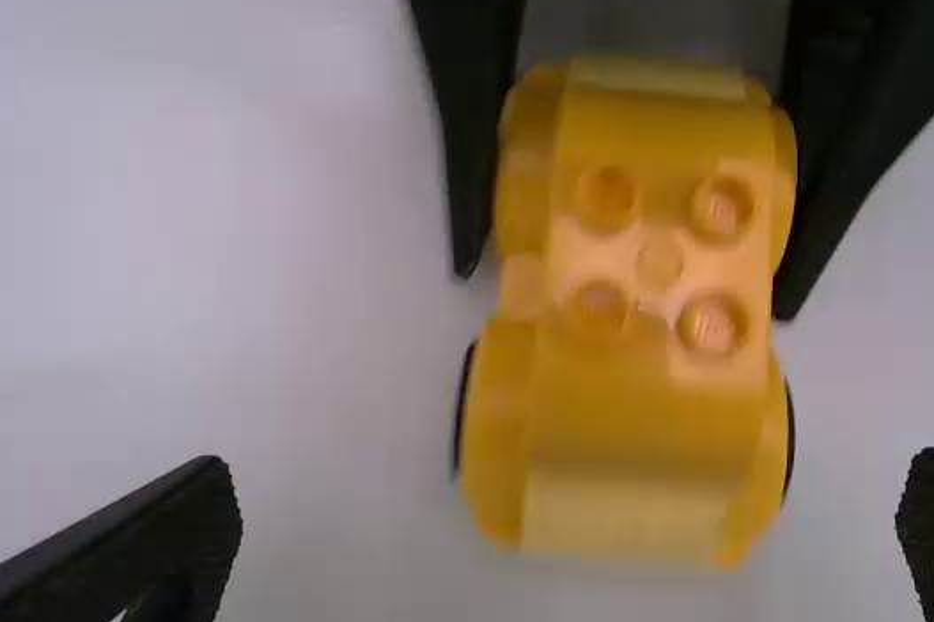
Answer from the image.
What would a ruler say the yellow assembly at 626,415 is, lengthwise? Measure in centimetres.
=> About 8.3 centimetres.
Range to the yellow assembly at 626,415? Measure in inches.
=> About 3.8 inches.
